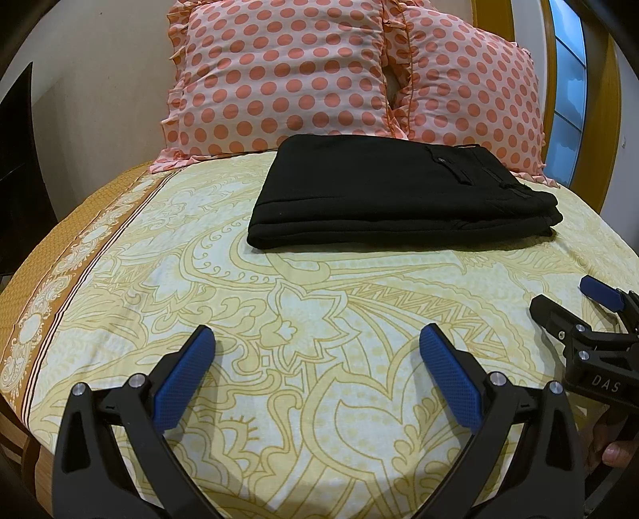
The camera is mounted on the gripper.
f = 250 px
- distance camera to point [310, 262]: 159 mm
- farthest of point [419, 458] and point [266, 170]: Point [266, 170]
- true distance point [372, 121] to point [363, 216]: 329 mm
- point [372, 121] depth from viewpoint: 394 mm
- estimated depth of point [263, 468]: 66 mm
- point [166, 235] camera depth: 189 mm
